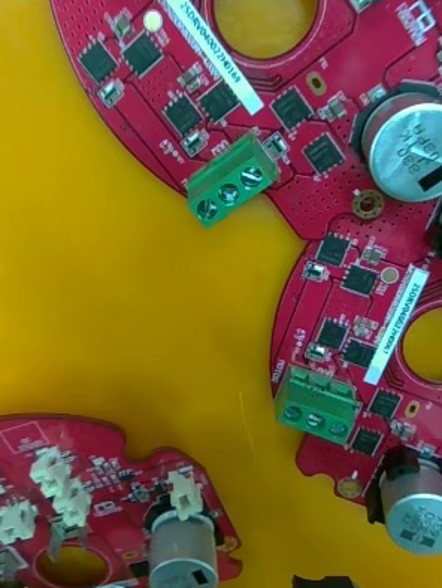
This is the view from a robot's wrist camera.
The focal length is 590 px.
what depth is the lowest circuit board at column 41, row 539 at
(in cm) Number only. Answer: 14.5
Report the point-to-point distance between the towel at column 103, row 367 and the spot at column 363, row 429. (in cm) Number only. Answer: Can't see any towel
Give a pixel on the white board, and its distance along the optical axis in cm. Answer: Can't see any white board
